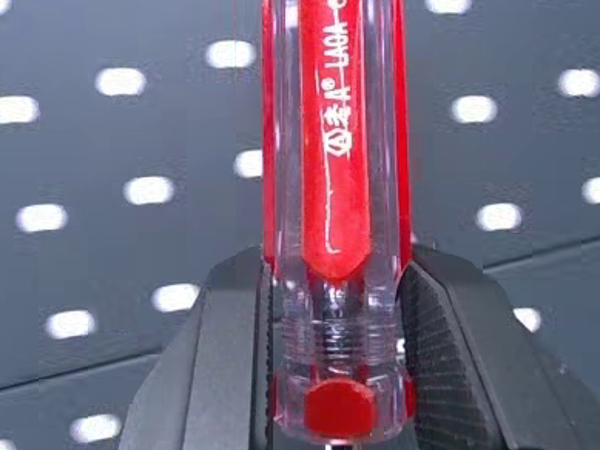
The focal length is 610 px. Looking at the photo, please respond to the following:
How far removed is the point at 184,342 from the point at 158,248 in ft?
0.207

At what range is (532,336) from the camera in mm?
71

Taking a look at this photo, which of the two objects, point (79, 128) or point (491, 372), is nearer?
point (491, 372)

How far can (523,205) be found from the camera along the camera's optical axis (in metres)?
0.136

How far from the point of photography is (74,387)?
0.133 m

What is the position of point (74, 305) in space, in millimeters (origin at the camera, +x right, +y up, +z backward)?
(-49, -18, -132)

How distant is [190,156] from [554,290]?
0.280 ft

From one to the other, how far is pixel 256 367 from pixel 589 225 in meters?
0.100

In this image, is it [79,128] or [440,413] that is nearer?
[440,413]

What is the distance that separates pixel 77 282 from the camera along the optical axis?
0.132 meters

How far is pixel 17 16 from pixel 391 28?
0.276 feet

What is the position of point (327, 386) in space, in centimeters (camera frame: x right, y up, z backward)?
(0.4, -2.2, -8.6)

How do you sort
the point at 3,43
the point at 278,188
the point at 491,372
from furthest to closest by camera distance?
1. the point at 3,43
2. the point at 278,188
3. the point at 491,372

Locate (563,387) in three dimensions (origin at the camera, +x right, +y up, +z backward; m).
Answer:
(0.028, -0.017, -0.065)

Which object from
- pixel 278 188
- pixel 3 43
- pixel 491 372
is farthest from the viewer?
pixel 3 43

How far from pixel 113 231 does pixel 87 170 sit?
0.015m

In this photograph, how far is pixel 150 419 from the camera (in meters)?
0.062

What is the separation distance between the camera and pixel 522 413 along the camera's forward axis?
0.062 metres

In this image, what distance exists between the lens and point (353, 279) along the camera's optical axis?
0.086 metres

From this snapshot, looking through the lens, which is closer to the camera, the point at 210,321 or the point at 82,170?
the point at 210,321

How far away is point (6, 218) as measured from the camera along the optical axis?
0.429ft

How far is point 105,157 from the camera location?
0.131 m
